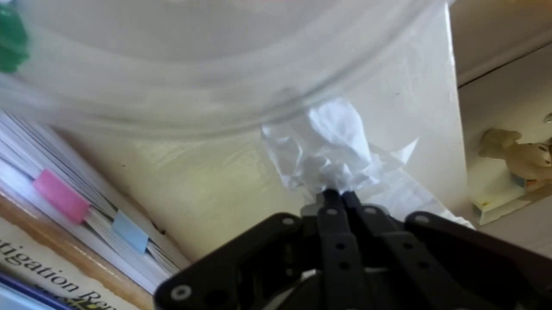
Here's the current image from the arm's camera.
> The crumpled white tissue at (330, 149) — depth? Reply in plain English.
From where the picture was taken, the crumpled white tissue at (330, 149) is about 5.8 in away.
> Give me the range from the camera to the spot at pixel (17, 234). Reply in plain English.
The spot at pixel (17, 234) lies at roughly 5.0 in from the camera.
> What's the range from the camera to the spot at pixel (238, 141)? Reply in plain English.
The spot at pixel (238, 141) lies at roughly 7.2 in from the camera.
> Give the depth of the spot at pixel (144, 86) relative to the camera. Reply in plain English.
The z-distance from the camera to the spot at pixel (144, 86) is 6.0 in.
